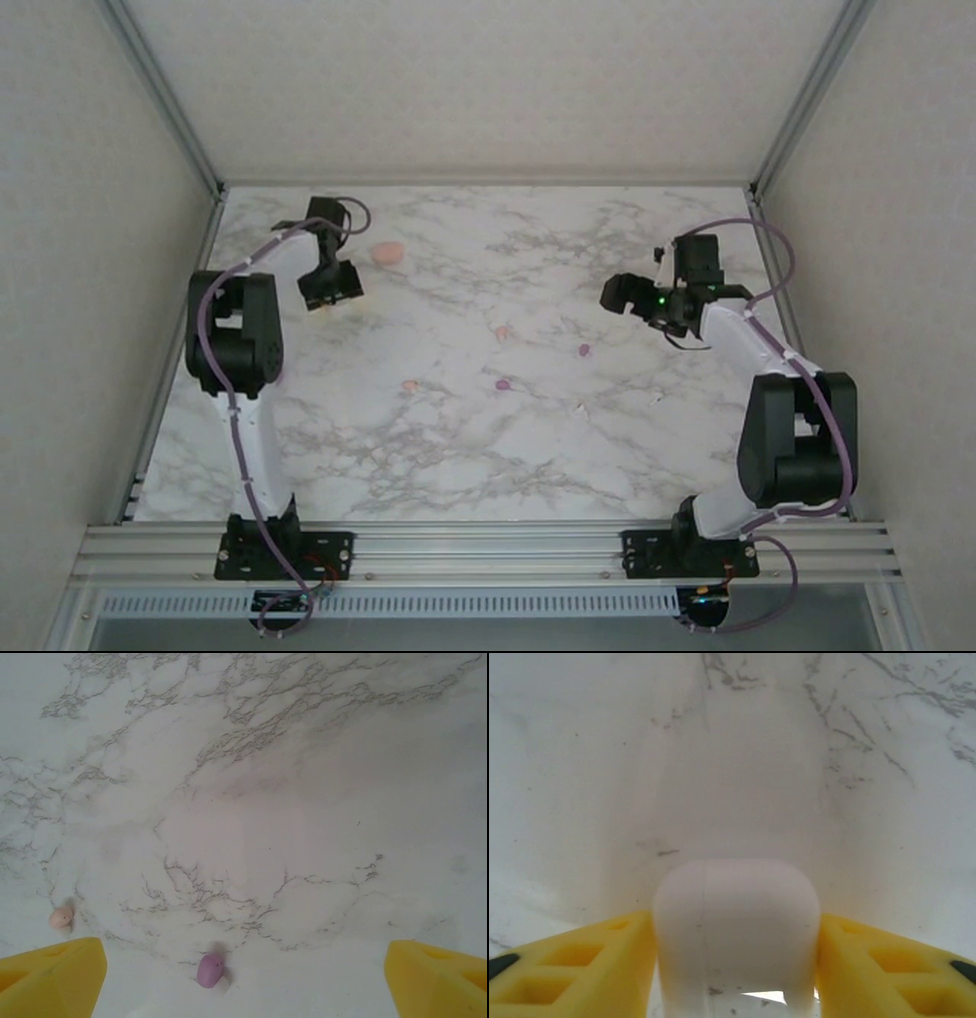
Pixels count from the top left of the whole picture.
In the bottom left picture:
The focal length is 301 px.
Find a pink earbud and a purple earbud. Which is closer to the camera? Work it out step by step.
Pink earbud: at (61, 917), depth: about 25.5 cm
Purple earbud: at (211, 969), depth: about 19.2 cm
Compare the depths: 19.2 < 25.5
Closer to the camera: purple earbud
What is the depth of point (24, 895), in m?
0.29
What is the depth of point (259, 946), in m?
0.19
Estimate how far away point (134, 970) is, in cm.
23.0
